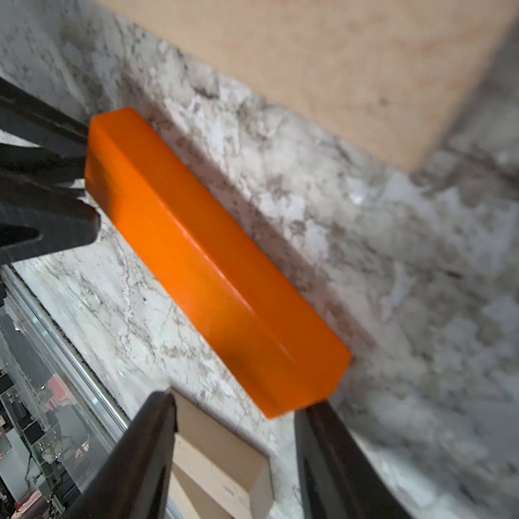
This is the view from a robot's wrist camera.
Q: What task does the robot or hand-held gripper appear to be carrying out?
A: It appears to be picking up or placing blocks on a tabletop.
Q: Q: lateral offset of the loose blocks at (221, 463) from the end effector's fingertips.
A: left 0.2 cm
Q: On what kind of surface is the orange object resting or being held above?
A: The orange object is on or just above a grey and white surface with a marble-like pattern.
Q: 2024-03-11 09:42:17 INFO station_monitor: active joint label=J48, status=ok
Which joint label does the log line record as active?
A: The log line records the active joint label as J48.
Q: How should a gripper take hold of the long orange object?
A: The gripper should close its fingers gently on two opposite long sides near the middle, so that the object stays balanced and does not slip.
